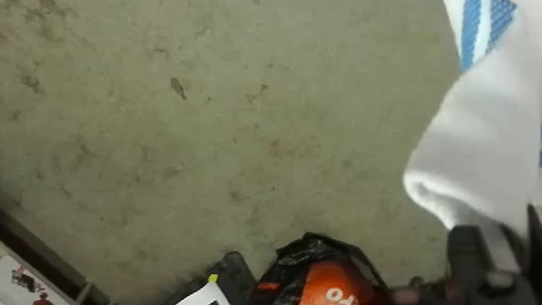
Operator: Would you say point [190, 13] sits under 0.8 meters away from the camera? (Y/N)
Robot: N.
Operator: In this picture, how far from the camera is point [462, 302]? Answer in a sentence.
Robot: Measured from the camera, point [462, 302] is 0.12 meters away.
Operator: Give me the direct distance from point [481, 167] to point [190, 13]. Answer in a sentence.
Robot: The estimated distance from point [190, 13] to point [481, 167] is 1.29 meters.
